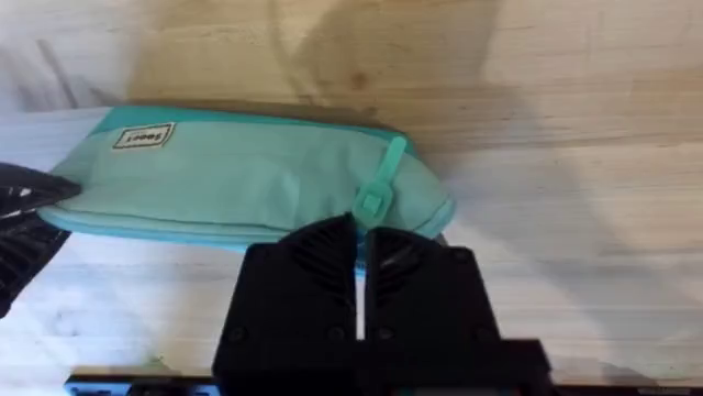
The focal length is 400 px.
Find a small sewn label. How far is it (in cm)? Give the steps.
Location: (152, 135)
Edges: (120, 137), (171, 134)
Size in pixels = sqrt((171 - 120)^2 + (137 - 134)^2) = 51 px
Actual size ≈ 2.9 cm
Depth = focal length * actual size / size in pixels = 400 * 2.9 / 51 = 22.7 cm
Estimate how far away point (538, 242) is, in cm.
30.0
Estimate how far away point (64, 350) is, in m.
0.415
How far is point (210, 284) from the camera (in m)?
0.350
